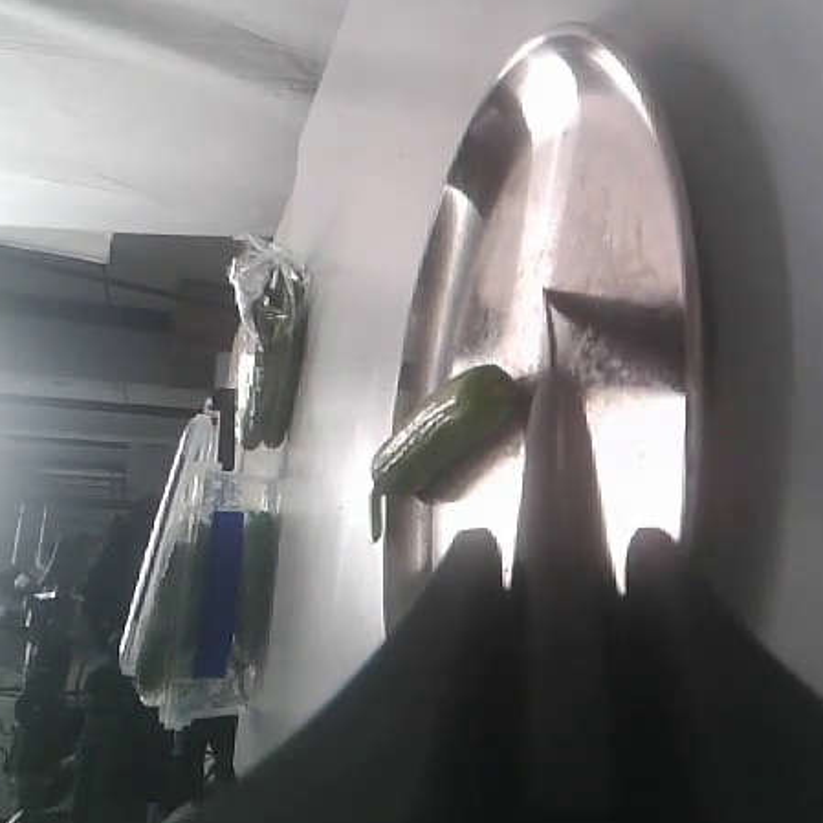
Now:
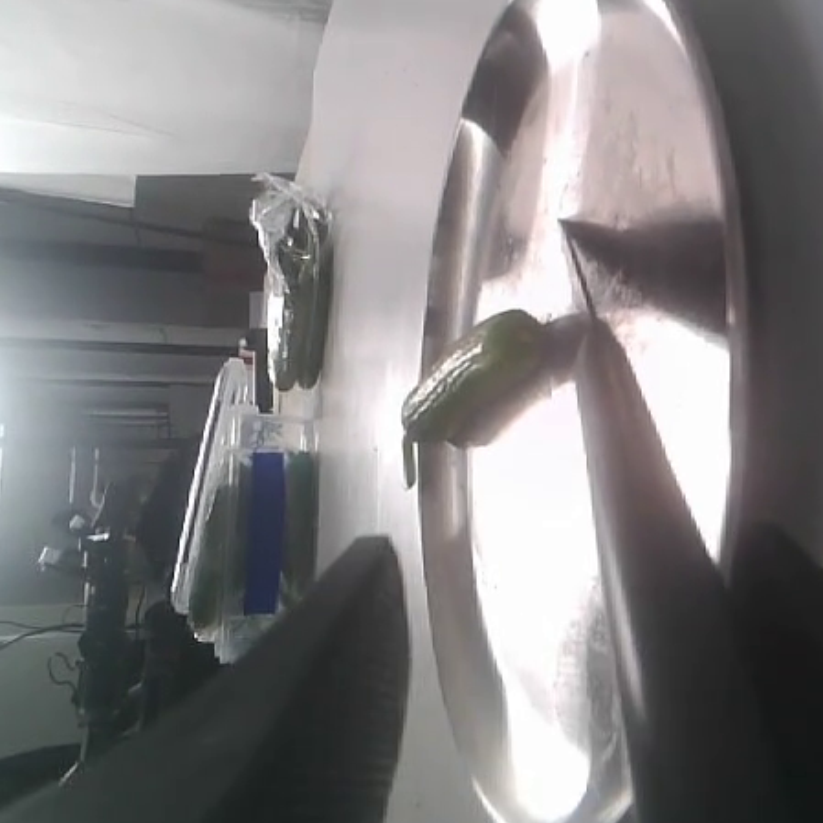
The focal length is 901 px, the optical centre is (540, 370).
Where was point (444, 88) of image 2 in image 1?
[429, 159]
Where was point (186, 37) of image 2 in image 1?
[176, 102]
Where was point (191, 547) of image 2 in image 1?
[143, 605]
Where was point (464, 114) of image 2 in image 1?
[449, 181]
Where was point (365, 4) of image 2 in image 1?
[355, 80]
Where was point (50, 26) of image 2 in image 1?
[42, 84]
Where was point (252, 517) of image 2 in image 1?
[207, 577]
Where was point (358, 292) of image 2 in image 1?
[331, 352]
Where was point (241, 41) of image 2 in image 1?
[230, 108]
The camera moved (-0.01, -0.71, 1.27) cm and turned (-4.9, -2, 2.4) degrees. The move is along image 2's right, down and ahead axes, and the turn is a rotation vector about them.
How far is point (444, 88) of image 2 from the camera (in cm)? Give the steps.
In image 1: (429, 159)
Lens distortion: small
Without the rotation = (429, 159) rotated by (4.9, 2, -2.4) degrees = (448, 81)
Disparity in y = 81 - 88 = -7 px, too small to triangulate
Depth by eye: about 45.5 cm
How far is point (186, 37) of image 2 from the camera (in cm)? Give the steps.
In image 1: (176, 102)
Lens distortion: small
Without the rotation = (176, 102) rotated by (4.9, 2, -2.4) degrees = (190, 35)
Disparity in x = 190 - 186 = 4 px, too small to triangulate
Depth by eye: about 127.0 cm
